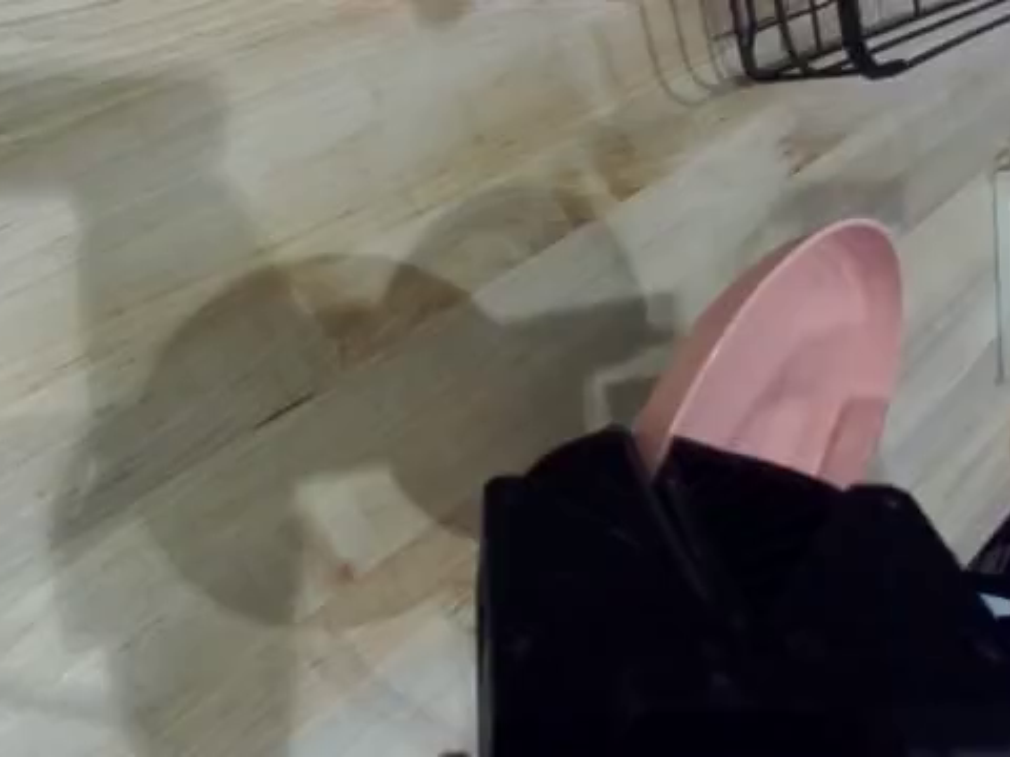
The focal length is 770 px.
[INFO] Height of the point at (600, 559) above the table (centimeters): 24.7
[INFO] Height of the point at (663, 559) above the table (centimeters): 25.2
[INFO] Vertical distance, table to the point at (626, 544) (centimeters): 24.7
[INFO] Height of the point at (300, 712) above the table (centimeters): 0.0
